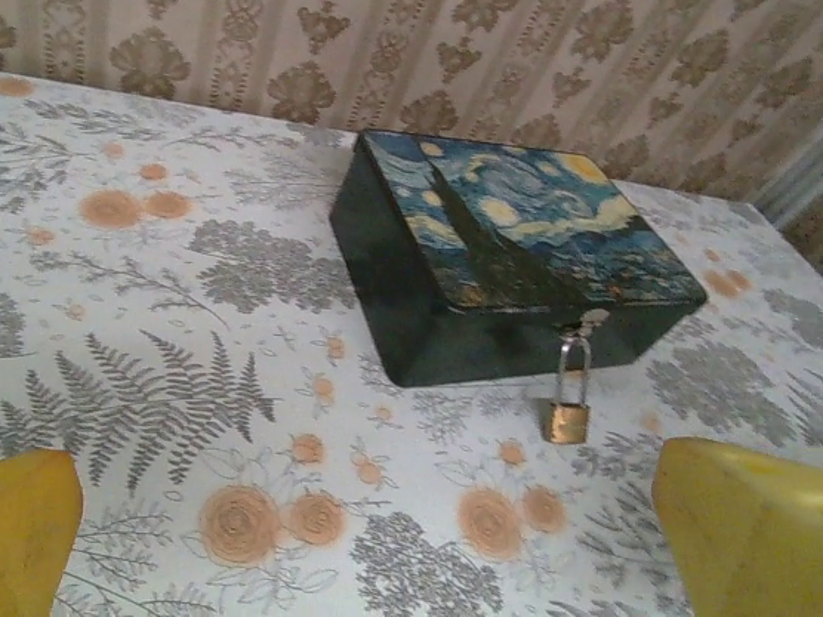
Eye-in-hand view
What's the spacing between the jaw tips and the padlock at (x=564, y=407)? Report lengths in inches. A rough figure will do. 13 inches
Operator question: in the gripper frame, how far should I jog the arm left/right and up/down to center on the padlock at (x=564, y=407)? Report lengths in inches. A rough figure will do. 6 inches to the right, then 7 inches down
